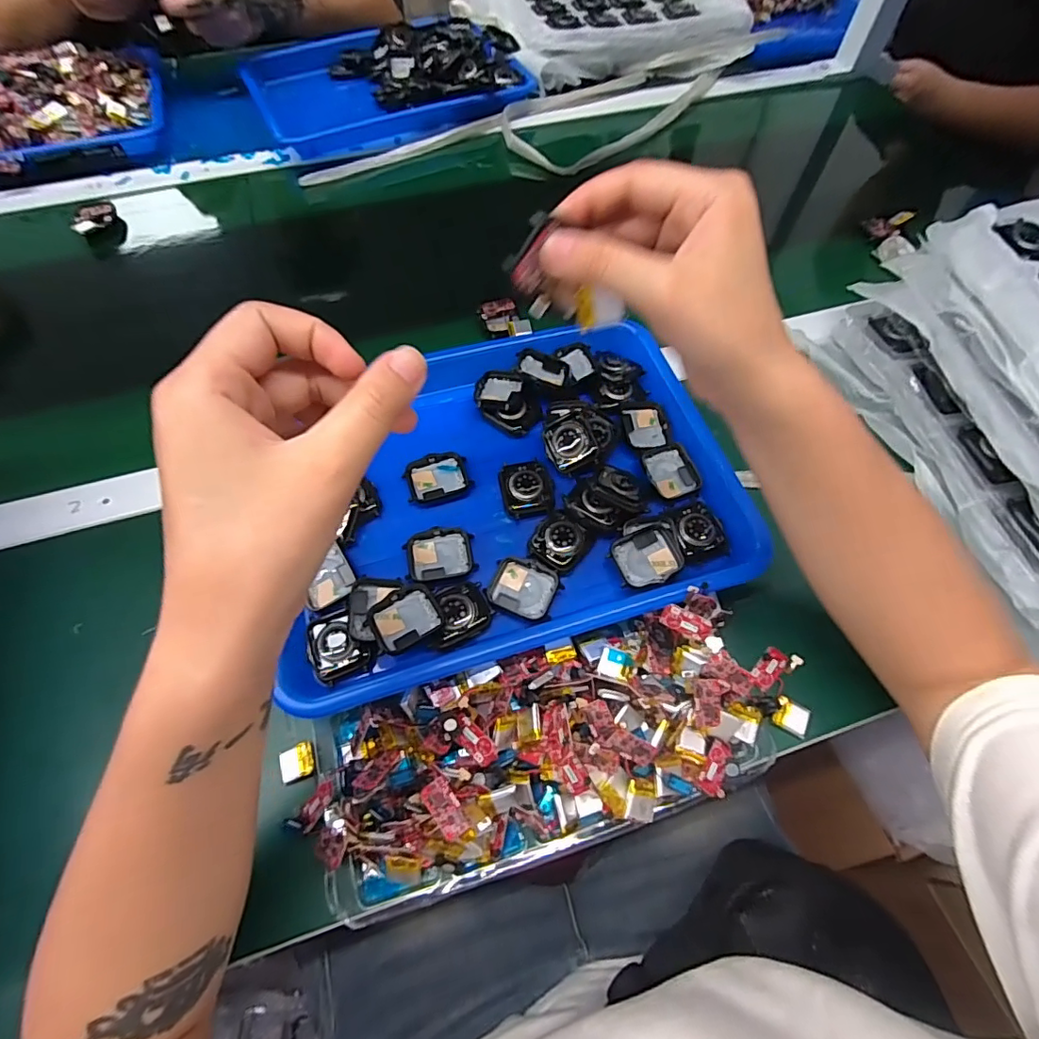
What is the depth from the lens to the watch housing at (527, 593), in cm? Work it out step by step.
Edge pixels: (494, 574), (552, 602)
Real size across the view ≈ 4.2 cm
Size in the image = sqrt((552 - 494)^2 + (602 - 574)^2) = 64 px
Focal length ≈ 530 px
Depth = focal length * real size / size in the image = 530 * 4.2 / 64 = 34.8 cm
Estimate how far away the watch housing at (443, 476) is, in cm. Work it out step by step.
Edge pixels: (409, 488), (466, 470)
Real size across the view ≈ 4.4 cm
Size in the image = sqrt((466 - 409)^2 + (488 - 470)^2) = 60 px
Depth = focal length * real size / size in the image = 530 * 4.4 / 60 = 38.9 cm
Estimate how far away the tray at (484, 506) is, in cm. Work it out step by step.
Edge pixels: (276, 691), (770, 530)
Real size across the view ≈ 37.1 cm
Size in the image = sqrt((770 - 276)^2 + (691 - 530)^2) = 520 px
Depth = focal length * real size / size in the image = 530 * 37.1 / 520 = 37.8 cm
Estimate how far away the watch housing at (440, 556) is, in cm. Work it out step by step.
Edge pixels: (407, 556), (473, 556)
Real size across the view ≈ 4.5 cm
Size in the image = 473 - 407 = 66 px
Depth = focal length * real size / size in the image = 530 * 4.5 / 66 = 36.1 cm
